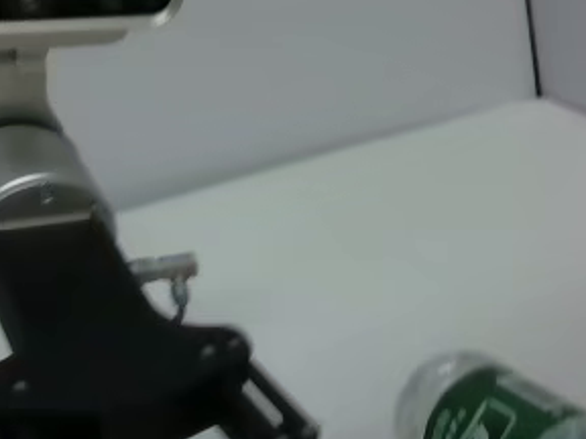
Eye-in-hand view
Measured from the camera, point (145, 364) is 411 millimeters away.
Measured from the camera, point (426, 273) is 743 millimeters away.
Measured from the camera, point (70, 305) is 427 millimeters away.
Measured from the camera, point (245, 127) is 957 millimeters away.
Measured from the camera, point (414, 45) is 971 millimeters away.
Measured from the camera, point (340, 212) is 857 millimeters away.
